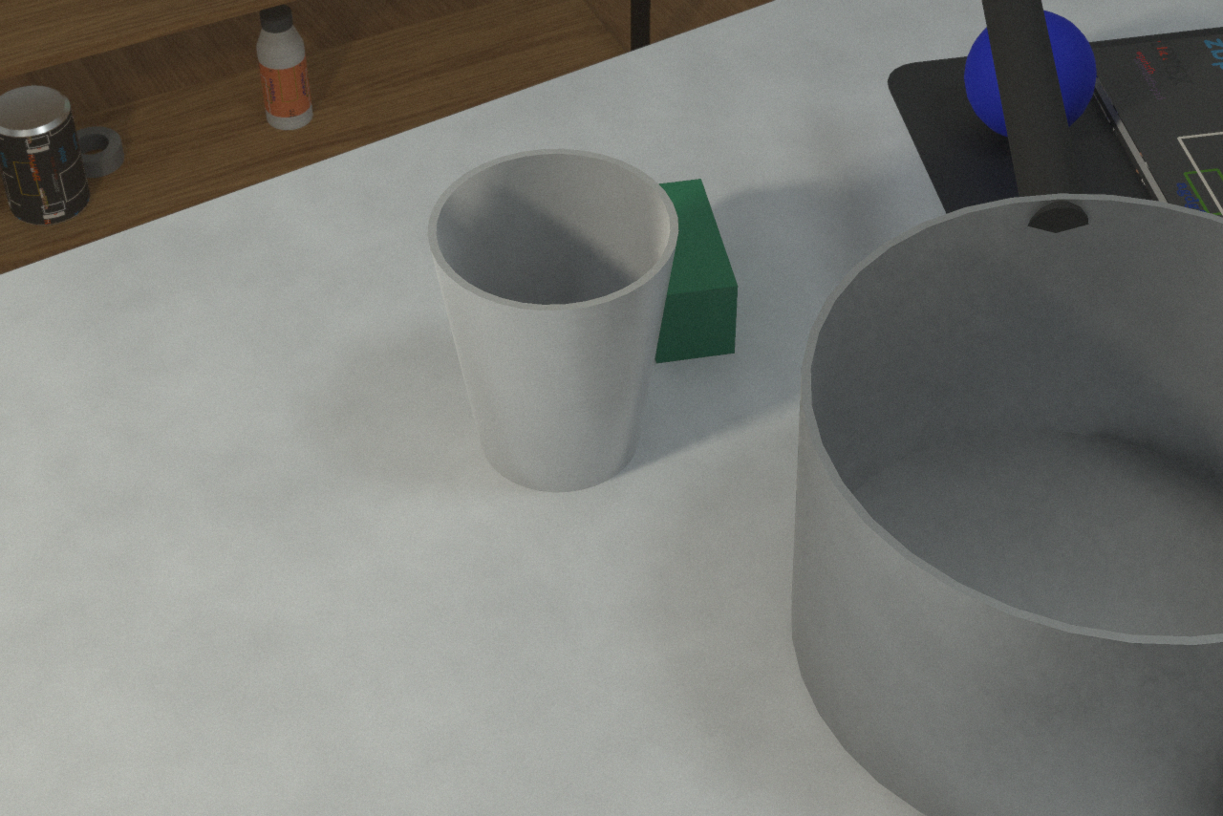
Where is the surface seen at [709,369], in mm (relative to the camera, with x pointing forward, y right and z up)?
(848, 39, 15)

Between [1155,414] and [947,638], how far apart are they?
0.205 metres

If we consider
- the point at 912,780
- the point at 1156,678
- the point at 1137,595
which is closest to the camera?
the point at 1156,678

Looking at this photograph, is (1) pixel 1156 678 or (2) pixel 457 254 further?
(2) pixel 457 254

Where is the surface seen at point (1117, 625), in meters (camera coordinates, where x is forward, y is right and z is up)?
(0.748, 0.177, -0.076)

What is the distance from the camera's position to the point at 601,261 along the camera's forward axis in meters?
0.802

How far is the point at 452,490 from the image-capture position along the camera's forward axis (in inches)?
31.57

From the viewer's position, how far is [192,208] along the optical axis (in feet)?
3.019

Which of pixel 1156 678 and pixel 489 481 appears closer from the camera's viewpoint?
pixel 1156 678

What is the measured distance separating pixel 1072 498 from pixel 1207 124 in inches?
9.27

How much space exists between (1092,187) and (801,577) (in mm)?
300

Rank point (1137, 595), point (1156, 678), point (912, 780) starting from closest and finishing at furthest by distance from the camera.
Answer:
1. point (1156, 678)
2. point (912, 780)
3. point (1137, 595)

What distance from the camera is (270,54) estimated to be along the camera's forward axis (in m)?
2.009

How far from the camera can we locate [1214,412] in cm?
77.9

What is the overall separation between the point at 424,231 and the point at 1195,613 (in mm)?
357

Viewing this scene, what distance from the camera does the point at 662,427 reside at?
825 mm

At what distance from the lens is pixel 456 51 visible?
2.159m

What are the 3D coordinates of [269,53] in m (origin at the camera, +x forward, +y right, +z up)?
(2.008, -0.321, 0.333)

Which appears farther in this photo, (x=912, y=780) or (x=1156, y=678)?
(x=912, y=780)

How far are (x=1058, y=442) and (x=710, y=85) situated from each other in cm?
26.5

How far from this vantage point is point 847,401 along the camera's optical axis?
0.752 meters

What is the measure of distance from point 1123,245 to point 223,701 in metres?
0.351

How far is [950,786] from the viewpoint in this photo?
679mm
